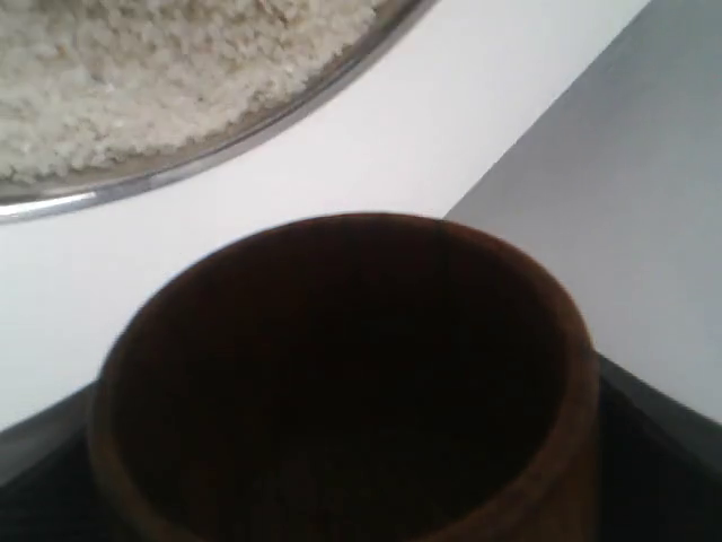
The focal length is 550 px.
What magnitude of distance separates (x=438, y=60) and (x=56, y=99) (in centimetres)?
19.3

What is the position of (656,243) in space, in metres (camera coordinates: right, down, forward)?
(0.266, -0.005, 0.504)

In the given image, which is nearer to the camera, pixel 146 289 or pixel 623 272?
pixel 146 289

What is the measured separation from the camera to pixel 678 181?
0.491 meters

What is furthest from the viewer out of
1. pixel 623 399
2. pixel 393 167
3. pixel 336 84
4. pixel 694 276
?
pixel 694 276

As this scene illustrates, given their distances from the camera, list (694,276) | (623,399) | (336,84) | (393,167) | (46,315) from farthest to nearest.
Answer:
(694,276) > (393,167) > (46,315) > (336,84) > (623,399)

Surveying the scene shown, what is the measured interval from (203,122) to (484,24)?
17.2cm

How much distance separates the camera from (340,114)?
0.865 feet

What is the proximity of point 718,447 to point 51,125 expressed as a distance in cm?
14.4

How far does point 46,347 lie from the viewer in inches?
11.08

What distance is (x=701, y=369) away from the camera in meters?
0.489

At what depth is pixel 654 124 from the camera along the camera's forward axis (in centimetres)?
50.0

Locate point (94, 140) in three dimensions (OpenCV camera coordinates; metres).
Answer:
(-0.068, -0.028, 0.144)

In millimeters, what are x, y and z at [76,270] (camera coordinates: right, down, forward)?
(-122, 9, 242)

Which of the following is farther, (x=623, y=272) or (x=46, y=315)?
(x=623, y=272)

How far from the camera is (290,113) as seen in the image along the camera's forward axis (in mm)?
175

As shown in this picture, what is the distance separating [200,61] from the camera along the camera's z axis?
0.144m

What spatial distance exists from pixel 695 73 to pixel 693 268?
166mm

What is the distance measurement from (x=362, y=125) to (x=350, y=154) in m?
0.021

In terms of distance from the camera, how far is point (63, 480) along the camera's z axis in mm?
74

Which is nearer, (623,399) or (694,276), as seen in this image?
(623,399)

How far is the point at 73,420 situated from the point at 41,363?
247 mm

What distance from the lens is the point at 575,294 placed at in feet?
1.800
